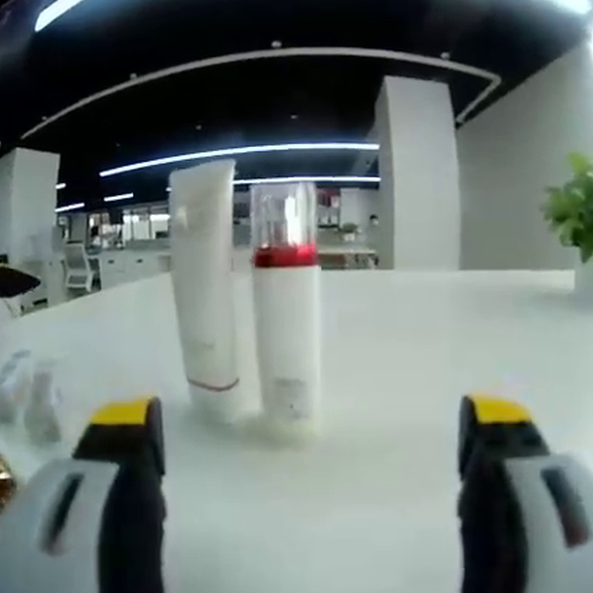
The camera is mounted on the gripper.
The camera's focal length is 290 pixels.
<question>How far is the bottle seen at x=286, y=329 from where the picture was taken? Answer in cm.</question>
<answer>about 16.3 cm</answer>
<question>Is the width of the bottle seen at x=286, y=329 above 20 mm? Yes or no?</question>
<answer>yes</answer>
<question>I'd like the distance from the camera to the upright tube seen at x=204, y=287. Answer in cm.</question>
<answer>about 17.4 cm</answer>
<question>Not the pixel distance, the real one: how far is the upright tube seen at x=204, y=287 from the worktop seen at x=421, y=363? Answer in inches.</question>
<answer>about 9.3 in</answer>
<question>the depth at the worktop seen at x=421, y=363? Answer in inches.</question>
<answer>about 11.3 in</answer>
